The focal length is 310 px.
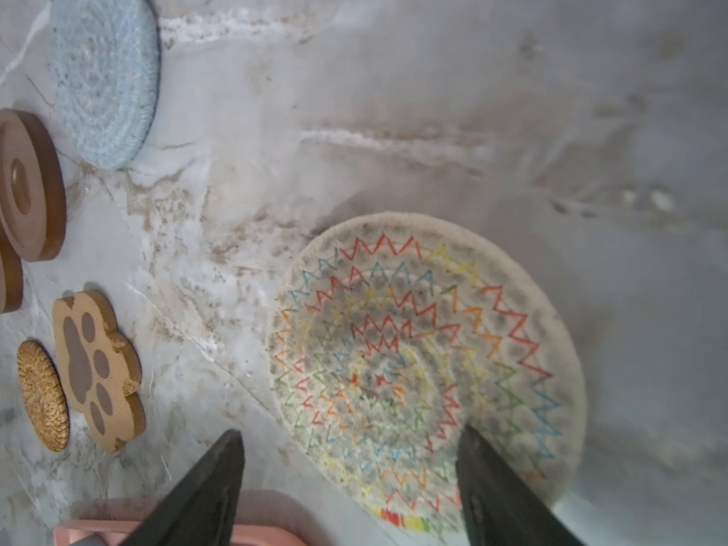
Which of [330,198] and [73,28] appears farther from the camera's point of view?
[73,28]

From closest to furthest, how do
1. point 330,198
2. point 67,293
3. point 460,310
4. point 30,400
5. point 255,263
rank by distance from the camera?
point 460,310, point 330,198, point 255,263, point 67,293, point 30,400

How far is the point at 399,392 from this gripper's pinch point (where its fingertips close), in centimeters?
2.2

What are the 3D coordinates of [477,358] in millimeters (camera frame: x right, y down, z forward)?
(33, 23, 90)

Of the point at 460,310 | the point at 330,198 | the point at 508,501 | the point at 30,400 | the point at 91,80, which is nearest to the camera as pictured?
the point at 508,501

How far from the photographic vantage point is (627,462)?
0.084 metres

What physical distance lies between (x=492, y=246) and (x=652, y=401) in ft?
0.172

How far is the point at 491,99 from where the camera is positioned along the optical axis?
85 mm

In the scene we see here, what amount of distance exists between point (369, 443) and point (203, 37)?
0.171m

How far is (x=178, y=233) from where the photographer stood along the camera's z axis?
15.6 cm

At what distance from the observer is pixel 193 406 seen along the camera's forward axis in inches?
6.80

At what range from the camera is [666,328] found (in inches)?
3.02

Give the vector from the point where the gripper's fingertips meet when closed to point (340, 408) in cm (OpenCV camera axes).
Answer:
(-0.5, -0.2, 2.1)

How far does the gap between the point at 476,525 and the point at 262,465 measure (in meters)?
0.110

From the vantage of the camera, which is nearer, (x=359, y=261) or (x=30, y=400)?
(x=359, y=261)

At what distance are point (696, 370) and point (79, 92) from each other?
287 mm

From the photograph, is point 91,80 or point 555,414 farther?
point 91,80

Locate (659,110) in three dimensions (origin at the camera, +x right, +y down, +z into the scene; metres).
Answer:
(0.066, -0.034, 0.071)

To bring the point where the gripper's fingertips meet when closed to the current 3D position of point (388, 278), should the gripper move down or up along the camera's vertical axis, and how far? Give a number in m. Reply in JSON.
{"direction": "up", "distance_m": 0.048}

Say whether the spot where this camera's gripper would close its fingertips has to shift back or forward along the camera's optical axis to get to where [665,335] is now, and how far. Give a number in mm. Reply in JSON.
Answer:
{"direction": "back", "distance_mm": 18}

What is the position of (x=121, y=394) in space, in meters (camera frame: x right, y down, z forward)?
(-0.163, 0.076, 0.199)

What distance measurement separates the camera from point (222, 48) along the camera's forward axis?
125mm

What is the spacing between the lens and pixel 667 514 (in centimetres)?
8.2

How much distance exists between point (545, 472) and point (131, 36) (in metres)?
0.232

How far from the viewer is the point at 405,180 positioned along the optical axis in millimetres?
99

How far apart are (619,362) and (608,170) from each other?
0.045 m

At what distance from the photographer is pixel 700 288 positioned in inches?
2.88
